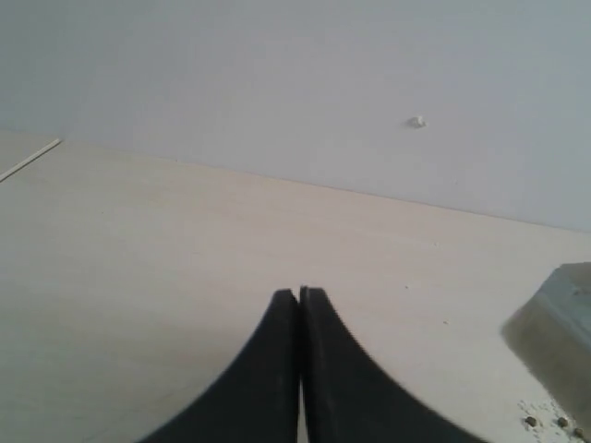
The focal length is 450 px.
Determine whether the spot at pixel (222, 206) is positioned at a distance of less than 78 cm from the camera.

yes

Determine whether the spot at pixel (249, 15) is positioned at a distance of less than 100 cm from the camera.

yes

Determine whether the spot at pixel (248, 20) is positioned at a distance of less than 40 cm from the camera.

no

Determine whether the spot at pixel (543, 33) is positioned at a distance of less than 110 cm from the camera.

yes

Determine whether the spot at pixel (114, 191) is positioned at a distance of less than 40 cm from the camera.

no

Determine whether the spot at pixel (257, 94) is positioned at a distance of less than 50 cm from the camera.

no

